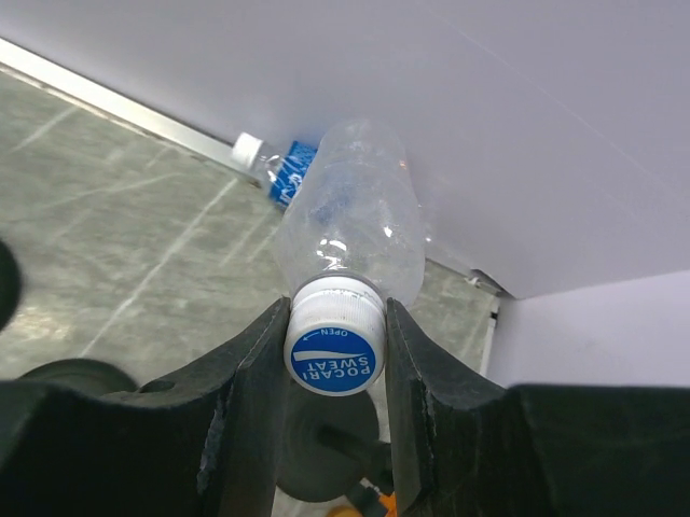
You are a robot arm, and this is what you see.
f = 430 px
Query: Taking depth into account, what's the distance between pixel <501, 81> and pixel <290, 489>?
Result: Around 35.7 cm.
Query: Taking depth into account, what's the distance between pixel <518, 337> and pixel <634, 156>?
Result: Around 28.1 cm.
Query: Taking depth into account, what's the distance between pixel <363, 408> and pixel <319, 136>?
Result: Around 25.6 cm.
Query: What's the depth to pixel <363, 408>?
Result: Around 40.0 cm.
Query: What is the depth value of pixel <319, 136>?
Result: Around 38.1 cm.
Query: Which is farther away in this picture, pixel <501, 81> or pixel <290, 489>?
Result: Pixel <290, 489>.
